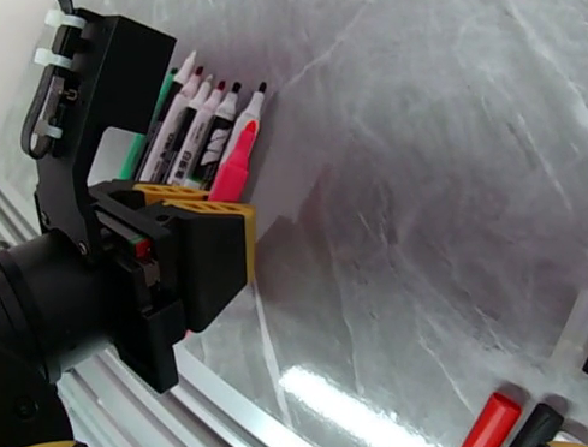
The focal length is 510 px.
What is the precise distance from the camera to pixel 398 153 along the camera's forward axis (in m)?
0.255

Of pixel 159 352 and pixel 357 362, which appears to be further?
pixel 357 362

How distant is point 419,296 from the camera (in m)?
0.235

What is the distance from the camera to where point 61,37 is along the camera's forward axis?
0.167 m

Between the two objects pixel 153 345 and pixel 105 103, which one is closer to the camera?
pixel 105 103

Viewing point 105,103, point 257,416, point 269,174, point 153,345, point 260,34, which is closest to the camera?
point 105,103

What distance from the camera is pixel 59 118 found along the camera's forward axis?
0.176 meters

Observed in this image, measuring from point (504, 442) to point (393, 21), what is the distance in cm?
22.9

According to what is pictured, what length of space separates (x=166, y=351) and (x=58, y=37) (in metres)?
0.132

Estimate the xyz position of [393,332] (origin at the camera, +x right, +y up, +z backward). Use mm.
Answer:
(48, -52, -238)

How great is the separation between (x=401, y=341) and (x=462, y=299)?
36 millimetres

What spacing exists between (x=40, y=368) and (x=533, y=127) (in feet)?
0.776

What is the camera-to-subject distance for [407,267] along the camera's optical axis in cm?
24.1

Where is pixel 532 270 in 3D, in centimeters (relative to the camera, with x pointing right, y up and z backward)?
(10.4, -2.1, -20.5)

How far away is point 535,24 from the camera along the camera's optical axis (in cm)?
22.1

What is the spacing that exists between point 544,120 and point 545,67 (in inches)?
1.11

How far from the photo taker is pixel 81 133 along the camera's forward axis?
171 mm

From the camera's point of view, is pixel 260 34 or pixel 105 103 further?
pixel 260 34

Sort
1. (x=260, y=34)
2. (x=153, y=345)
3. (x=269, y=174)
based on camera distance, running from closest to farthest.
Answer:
1. (x=153, y=345)
2. (x=269, y=174)
3. (x=260, y=34)

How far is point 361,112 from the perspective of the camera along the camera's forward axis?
0.894ft

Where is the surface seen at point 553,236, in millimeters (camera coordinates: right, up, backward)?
(114, -5, -203)

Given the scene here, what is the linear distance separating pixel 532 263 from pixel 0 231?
0.554m

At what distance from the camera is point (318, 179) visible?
0.923ft
